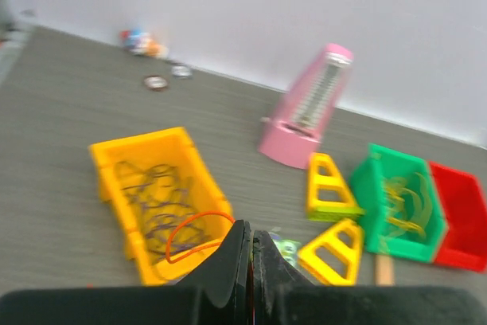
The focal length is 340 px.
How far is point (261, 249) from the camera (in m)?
0.107
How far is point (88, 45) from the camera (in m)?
0.599
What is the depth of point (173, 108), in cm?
58.7
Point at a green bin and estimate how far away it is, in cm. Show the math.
Position in the image: (388, 163)
Endpoints: (382, 147), (412, 259)
Size in pixels = √((412 − 382)² + (259 − 147)²) = 116 px
Actual size ≈ 19.4 cm
Distance from the camera = focal length × actual size / size in pixels = 340 × 19.4 / 116 = 56.9 cm
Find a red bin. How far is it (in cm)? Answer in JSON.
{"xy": [473, 239], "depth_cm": 61.7}
